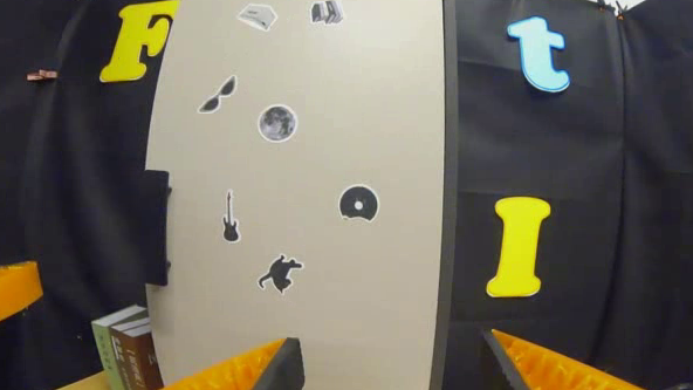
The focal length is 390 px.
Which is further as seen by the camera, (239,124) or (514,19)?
(514,19)

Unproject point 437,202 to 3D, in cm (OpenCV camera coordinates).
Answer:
(9.8, 0.9, 39.9)

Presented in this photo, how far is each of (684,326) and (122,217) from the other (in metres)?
1.45

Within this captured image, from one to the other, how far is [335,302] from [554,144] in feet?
2.66

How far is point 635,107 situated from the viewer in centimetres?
84.3

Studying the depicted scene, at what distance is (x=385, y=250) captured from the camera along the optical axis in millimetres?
396

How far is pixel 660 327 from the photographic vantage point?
67.4 centimetres

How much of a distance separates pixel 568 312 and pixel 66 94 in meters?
1.63

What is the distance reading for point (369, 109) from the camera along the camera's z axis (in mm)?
397

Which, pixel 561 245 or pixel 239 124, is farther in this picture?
pixel 561 245

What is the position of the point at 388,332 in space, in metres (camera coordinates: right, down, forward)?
(0.044, 0.176, 0.398)

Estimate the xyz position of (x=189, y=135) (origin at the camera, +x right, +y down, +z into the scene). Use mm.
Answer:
(-177, -72, 389)

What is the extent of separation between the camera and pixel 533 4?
0.90 m

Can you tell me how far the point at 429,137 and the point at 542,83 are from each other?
0.70 meters

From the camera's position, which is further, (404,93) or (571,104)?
(571,104)

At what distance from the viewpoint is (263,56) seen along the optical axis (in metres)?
0.39

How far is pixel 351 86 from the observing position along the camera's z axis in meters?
0.40

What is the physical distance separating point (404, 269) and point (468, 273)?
580 millimetres

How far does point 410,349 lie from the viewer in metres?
0.40

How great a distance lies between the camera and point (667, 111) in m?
0.72

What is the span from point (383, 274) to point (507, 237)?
62.4 centimetres
